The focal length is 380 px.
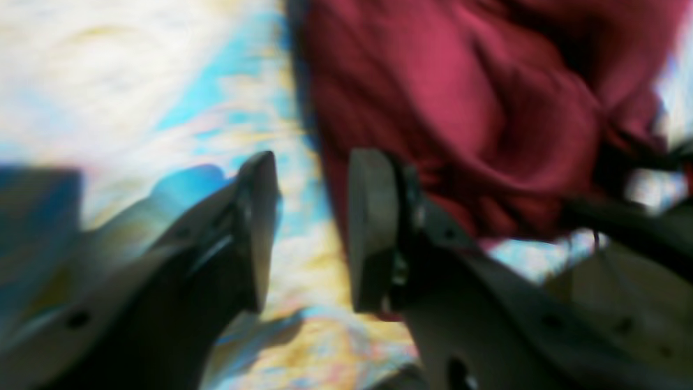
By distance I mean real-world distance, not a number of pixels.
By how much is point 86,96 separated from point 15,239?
1.92 inches

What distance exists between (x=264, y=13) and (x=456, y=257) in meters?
0.121

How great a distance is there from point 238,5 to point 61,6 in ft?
0.185

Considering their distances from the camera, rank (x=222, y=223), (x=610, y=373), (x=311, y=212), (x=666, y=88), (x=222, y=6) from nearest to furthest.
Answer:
1. (x=610, y=373)
2. (x=222, y=223)
3. (x=222, y=6)
4. (x=311, y=212)
5. (x=666, y=88)

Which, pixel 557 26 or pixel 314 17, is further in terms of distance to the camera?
pixel 557 26

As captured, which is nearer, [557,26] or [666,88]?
[557,26]

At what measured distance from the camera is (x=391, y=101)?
161mm

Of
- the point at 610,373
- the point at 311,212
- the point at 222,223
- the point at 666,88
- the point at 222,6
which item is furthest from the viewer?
the point at 666,88

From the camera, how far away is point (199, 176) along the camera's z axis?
0.139m

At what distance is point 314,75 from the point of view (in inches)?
6.37

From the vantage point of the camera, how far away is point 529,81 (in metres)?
0.204

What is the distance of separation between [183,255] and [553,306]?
0.225ft

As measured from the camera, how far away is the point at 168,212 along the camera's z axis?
13.4 cm

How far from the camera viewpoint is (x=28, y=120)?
0.350ft

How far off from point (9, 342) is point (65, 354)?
92mm

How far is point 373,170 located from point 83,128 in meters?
0.094

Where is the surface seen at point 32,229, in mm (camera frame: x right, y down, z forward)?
(-97, 11, 111)

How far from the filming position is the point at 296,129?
0.537 ft

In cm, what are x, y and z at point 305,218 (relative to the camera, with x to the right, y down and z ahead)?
(-1.9, 1.1, 17.6)

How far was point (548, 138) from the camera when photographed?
20.3cm

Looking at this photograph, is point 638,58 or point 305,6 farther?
point 638,58

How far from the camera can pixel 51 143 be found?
111mm

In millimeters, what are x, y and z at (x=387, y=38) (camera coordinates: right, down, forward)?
(17, -65, 159)
